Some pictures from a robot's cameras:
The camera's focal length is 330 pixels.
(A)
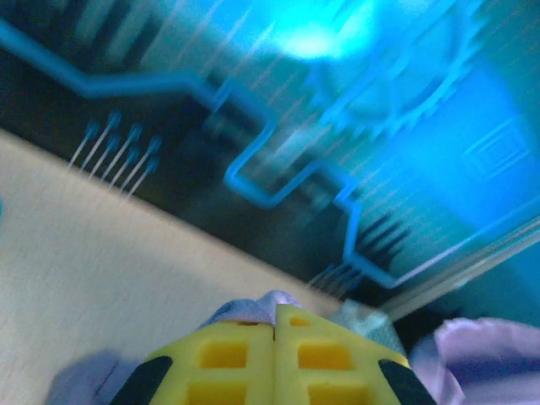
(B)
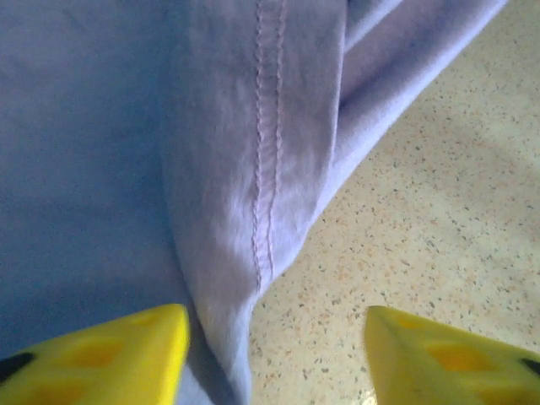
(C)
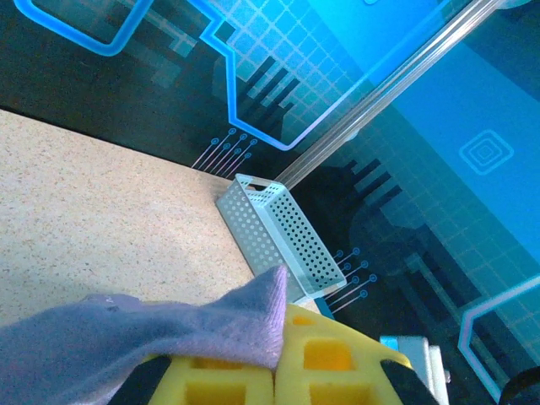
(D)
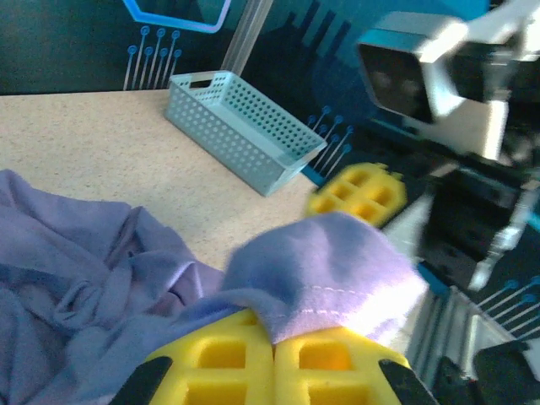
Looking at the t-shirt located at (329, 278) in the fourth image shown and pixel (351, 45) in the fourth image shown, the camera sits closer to the t-shirt located at (329, 278) in the fourth image shown.
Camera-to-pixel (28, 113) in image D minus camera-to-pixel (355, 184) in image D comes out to 31.8 cm.
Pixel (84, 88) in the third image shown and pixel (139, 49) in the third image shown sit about 10.3 cm from each other.
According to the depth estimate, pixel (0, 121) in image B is 18.9 cm from the camera.
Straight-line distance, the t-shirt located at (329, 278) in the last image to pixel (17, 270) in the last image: 31.0 cm.
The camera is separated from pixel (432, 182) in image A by 68.9 cm.
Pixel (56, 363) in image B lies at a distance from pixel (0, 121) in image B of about 18.9 cm.
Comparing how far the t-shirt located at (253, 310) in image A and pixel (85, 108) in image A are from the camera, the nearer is the t-shirt located at (253, 310) in image A.
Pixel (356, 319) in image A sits 83.4 cm from the camera.
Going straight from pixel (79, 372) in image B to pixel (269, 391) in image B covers 13.0 cm.
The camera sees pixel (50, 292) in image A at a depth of 41.5 cm.
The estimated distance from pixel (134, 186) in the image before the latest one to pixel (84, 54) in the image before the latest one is 21.1 cm.
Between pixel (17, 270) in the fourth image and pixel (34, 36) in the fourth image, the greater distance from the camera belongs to pixel (34, 36) in the fourth image.
